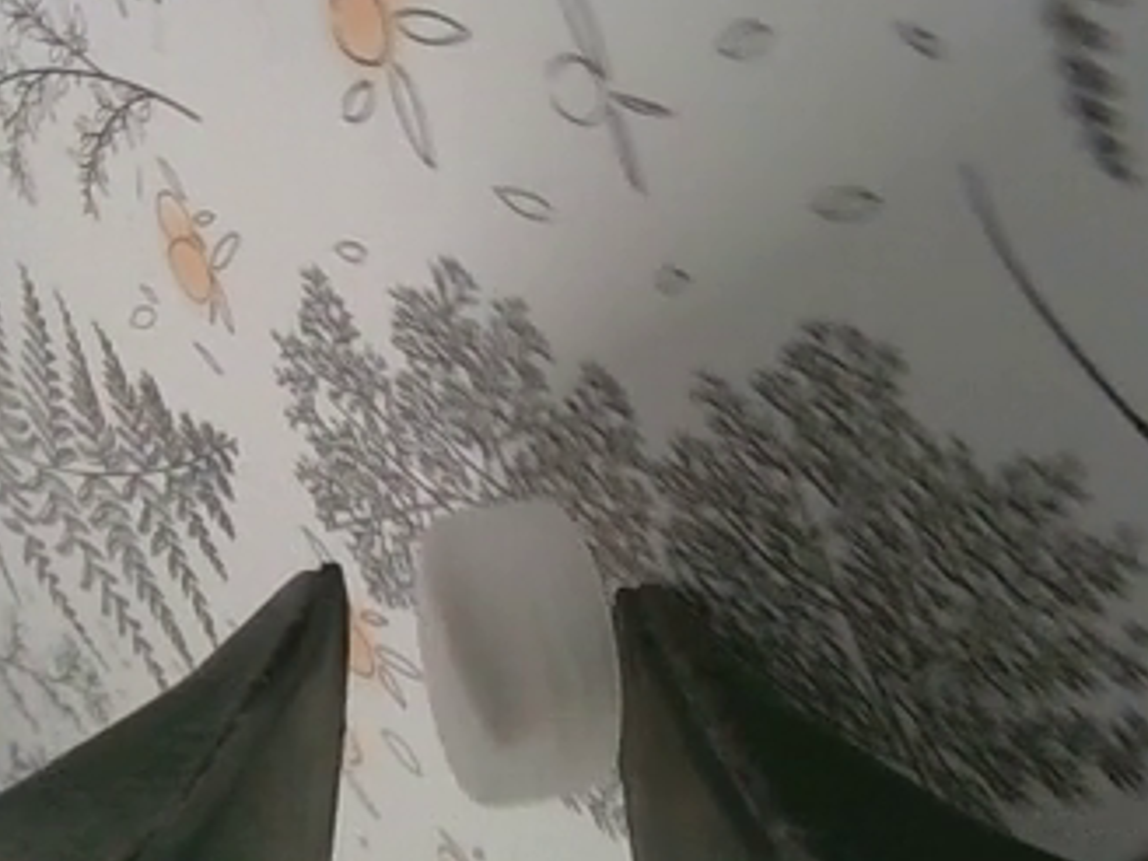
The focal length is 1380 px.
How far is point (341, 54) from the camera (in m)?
0.151
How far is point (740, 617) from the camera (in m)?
0.139
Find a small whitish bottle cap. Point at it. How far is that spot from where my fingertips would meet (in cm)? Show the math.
Where the fingertips would meet: pixel (484, 609), depth ≈ 14.9 cm
Small whitish bottle cap: pixel (512, 614), depth ≈ 14.9 cm
Forward = object depth - fingertip depth = 14.9 - 14.9 = 0.0 cm
Right of the fingertips ≈ 0.3 cm
Down from the fingertips ≈ 0.1 cm
Distance = √(forward² + right² + down²) = √(0.0² + 0.3² + 0.1²) = 0.3 cm
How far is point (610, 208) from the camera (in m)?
0.129
